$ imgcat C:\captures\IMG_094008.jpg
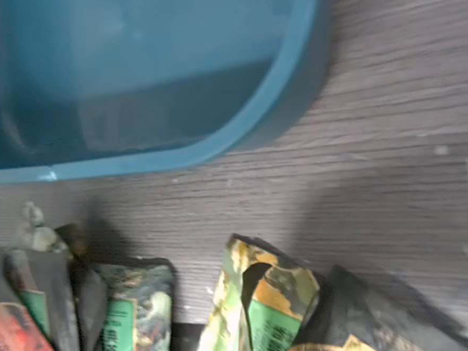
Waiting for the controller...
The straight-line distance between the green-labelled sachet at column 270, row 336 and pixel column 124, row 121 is 135 mm.
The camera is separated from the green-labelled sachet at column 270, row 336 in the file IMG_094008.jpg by 155 mm.
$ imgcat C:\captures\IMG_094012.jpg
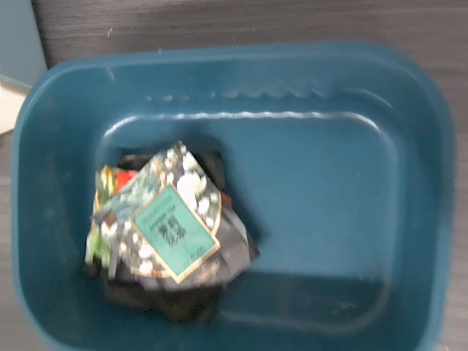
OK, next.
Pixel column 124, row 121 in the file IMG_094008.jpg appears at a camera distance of 211 mm.
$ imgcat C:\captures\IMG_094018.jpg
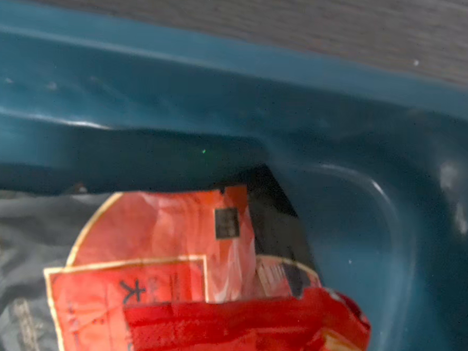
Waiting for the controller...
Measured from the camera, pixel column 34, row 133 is 137 mm away.
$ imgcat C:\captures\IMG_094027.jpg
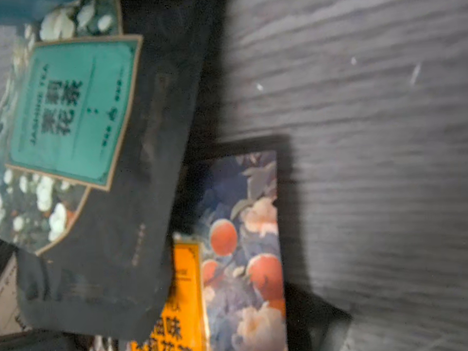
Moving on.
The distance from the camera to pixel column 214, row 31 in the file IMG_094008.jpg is 182 mm.
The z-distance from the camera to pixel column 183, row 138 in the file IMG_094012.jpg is 267 mm.
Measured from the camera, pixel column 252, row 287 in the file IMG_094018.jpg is 111 mm away.
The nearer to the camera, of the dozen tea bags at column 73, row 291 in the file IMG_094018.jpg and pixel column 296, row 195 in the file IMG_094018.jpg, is the dozen tea bags at column 73, row 291 in the file IMG_094018.jpg.
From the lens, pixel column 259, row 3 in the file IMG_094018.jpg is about 137 mm away.
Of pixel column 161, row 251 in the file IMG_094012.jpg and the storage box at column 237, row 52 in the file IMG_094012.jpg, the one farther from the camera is pixel column 161, row 251 in the file IMG_094012.jpg.
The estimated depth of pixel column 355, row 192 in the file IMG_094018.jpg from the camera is 136 mm.
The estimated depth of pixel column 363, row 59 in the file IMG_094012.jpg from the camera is 173 mm.
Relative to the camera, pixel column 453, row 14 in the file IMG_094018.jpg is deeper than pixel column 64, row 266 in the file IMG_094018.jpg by 23 mm.
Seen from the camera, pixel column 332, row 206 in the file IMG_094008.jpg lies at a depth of 156 mm.
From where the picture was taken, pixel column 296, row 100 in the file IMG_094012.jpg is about 231 mm away.
